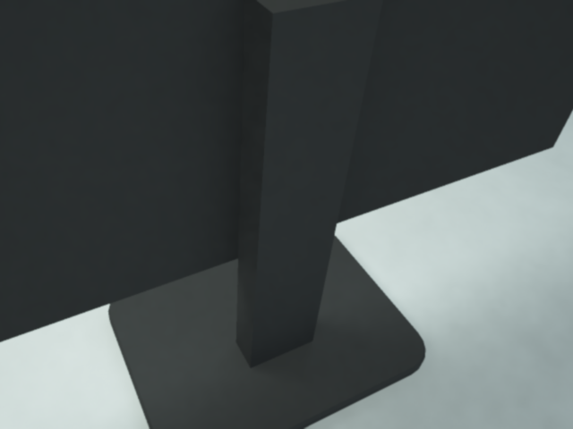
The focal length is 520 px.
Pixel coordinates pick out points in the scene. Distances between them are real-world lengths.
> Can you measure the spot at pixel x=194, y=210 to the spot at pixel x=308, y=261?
approx. 3.4 inches
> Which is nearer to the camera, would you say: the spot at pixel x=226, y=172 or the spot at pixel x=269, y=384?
the spot at pixel x=226, y=172
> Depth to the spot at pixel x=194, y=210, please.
approx. 11.6 inches
